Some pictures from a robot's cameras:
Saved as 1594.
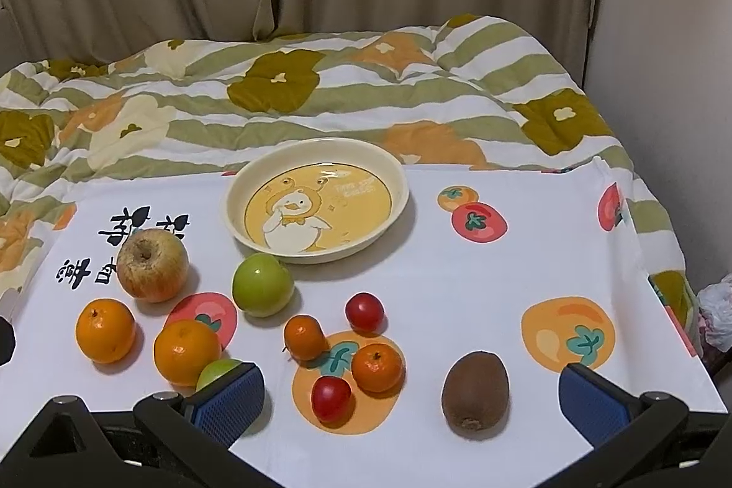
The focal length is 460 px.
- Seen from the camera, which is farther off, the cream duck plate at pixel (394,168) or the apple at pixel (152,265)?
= cream duck plate
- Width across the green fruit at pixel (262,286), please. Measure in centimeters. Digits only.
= 5.4
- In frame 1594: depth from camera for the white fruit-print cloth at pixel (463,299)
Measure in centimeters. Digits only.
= 41.9
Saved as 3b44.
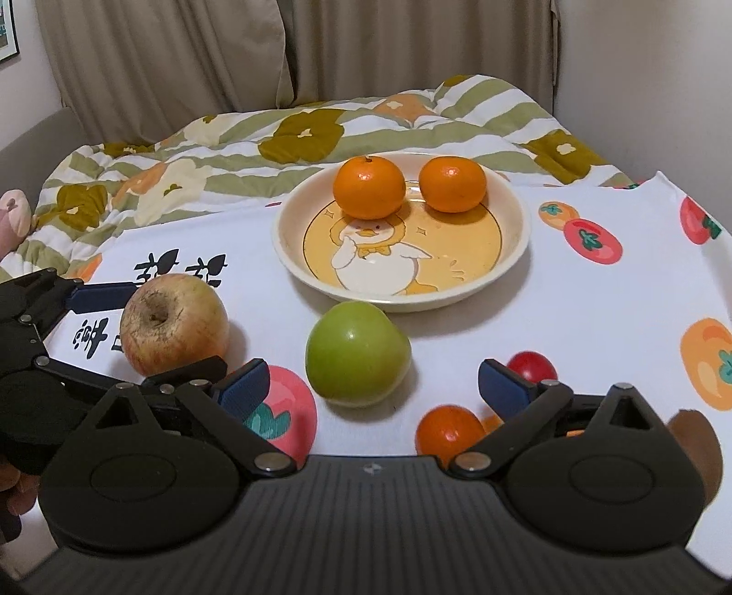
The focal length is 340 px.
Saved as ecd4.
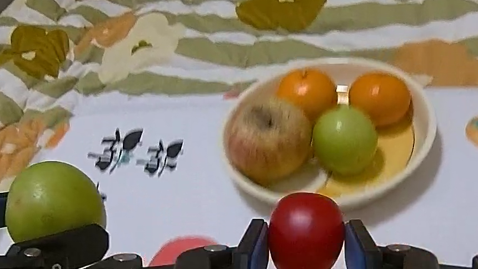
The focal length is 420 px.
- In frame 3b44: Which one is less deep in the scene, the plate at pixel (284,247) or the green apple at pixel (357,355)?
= green apple
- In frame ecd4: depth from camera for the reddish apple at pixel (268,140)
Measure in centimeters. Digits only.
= 32.3
